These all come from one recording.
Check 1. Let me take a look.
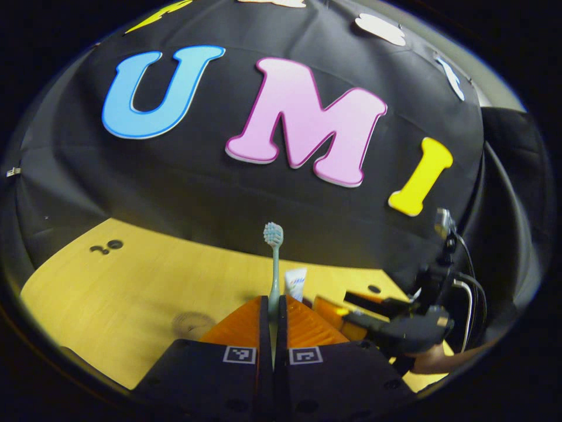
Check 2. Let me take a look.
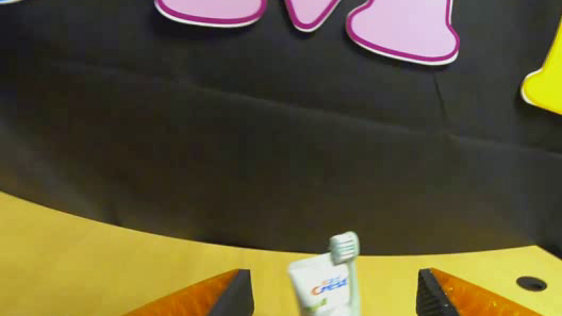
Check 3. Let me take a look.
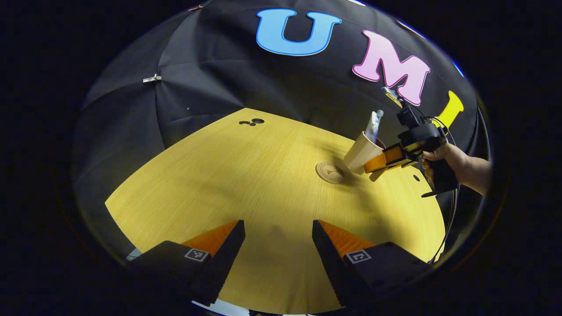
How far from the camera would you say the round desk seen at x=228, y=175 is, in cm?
30.4 centimetres
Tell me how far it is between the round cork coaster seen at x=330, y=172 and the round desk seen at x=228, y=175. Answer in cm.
27.2 centimetres
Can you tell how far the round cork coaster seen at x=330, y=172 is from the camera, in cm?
38.3 centimetres
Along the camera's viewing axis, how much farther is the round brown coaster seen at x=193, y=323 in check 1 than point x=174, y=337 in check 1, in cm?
5.1 centimetres
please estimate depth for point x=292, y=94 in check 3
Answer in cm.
53.5 centimetres
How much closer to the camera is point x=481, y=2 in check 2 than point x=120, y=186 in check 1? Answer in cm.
7.3 centimetres
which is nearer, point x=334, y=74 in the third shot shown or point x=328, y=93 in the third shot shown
point x=334, y=74 in the third shot shown
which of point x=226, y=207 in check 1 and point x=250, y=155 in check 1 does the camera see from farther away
point x=226, y=207 in check 1
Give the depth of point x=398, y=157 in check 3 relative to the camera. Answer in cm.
21.8 centimetres
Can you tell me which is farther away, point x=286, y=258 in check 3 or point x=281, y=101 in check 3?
point x=281, y=101 in check 3
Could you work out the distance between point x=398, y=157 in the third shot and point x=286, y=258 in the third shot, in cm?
30.6 centimetres
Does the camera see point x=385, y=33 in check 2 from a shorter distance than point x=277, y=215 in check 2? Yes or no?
yes
